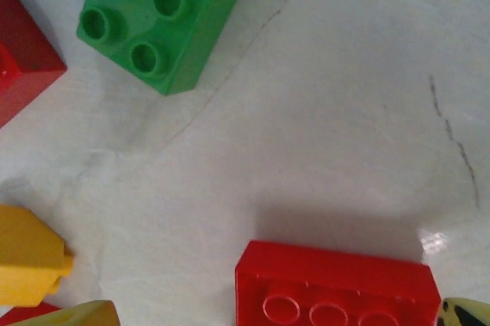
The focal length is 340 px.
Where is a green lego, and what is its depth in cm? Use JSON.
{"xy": [159, 28], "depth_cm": 8.9}
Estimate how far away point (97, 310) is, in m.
0.084
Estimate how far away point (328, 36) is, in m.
0.099
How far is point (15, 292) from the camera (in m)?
0.143
